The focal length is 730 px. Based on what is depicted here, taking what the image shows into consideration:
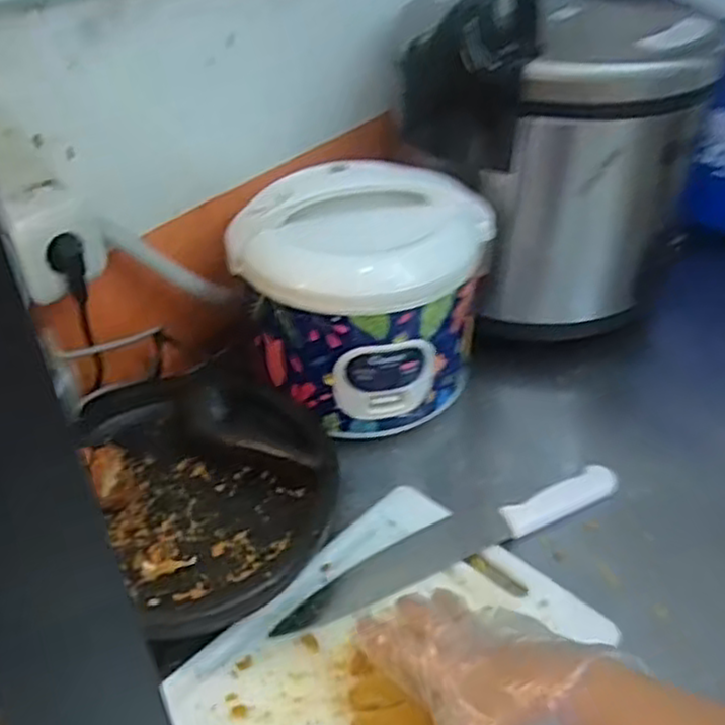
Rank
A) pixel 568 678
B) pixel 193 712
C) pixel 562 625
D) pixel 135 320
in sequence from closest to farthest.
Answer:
pixel 568 678
pixel 193 712
pixel 562 625
pixel 135 320

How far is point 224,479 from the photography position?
705 mm

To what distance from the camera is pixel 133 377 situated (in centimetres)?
80.4

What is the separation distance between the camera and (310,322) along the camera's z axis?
0.683 meters

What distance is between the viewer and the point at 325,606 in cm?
63.5

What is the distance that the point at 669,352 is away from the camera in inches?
38.62

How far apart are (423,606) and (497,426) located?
1.367ft

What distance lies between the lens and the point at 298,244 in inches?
28.45

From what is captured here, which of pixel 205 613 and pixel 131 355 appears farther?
pixel 131 355

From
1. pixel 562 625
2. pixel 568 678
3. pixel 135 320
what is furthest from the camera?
pixel 135 320

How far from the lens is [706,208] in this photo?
3.517ft

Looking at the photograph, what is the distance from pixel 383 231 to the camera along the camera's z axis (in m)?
0.744

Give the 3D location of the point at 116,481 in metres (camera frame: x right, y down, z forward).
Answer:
(-0.227, 0.110, 0.678)

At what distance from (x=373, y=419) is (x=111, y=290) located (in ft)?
0.994

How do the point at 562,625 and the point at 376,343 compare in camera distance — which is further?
the point at 376,343

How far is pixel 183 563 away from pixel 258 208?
0.339m

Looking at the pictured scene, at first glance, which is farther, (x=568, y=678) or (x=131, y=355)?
(x=131, y=355)

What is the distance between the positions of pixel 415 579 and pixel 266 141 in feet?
1.641

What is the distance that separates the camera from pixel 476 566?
67.1cm

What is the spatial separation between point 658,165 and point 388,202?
0.326 metres

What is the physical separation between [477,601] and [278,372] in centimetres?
29.5

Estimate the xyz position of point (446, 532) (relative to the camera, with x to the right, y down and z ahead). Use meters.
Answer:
(0.080, 0.161, 0.697)

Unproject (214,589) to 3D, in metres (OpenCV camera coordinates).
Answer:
(-0.122, 0.187, 0.601)
